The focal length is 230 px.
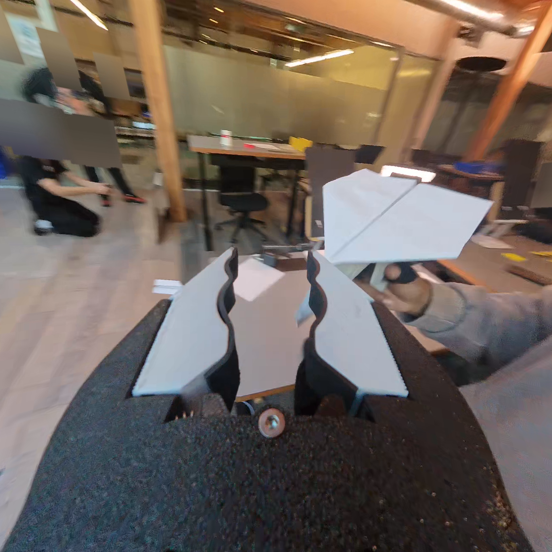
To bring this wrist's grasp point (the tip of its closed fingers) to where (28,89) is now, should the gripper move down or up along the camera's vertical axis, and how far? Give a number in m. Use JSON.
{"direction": "up", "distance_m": 1.952}

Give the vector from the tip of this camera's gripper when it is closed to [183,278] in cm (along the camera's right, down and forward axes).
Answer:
(-84.0, 3.9, 195.9)

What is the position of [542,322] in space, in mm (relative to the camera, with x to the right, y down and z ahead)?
(394, 68, 343)

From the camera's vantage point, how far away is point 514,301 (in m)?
0.366

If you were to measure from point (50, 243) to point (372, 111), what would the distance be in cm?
530.2

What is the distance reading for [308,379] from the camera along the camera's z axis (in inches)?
3.20

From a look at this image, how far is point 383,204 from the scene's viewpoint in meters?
0.236

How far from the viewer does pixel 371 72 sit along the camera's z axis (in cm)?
395.6

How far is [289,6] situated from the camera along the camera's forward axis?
3.120m

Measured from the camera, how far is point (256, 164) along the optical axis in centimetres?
214.2

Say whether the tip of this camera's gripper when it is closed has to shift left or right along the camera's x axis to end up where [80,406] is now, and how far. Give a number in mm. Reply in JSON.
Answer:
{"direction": "left", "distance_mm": 50}

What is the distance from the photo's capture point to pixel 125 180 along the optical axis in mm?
3300

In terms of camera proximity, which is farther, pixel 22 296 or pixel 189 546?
pixel 22 296

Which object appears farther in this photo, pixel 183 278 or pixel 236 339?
pixel 183 278

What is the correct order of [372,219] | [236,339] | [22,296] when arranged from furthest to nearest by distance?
1. [22,296]
2. [236,339]
3. [372,219]

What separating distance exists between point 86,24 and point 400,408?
4.956 meters

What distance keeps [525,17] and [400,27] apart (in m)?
1.624

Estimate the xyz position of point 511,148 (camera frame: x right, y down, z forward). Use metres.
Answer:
(1.340, -0.729, 1.321)

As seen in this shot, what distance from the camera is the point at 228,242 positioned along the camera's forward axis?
2748 millimetres

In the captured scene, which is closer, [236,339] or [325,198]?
[325,198]

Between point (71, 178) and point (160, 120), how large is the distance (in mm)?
1122

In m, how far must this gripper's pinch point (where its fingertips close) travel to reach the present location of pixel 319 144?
4.830

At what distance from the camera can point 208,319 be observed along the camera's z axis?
0.085 metres

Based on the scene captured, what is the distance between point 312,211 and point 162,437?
46.38 inches

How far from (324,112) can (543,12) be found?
9.427 ft

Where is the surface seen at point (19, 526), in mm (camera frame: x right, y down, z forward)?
(-46, 45, 42)

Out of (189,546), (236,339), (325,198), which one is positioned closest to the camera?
(189,546)
